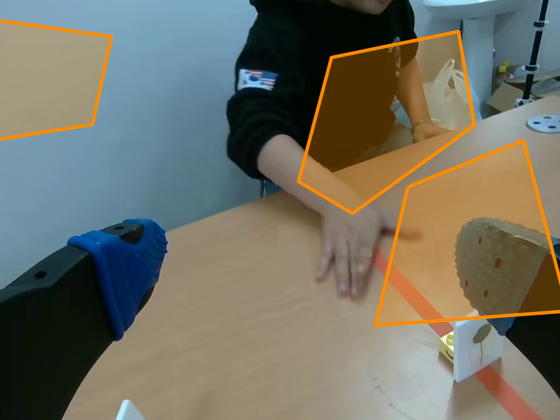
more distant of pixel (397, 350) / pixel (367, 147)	pixel (367, 147)
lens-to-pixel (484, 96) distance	223.1 cm
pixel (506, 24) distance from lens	220.9 cm
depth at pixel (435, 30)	235.5 cm
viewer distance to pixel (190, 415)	38.3 cm
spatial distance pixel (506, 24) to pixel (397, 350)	247.5 cm
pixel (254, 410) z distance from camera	37.5 cm
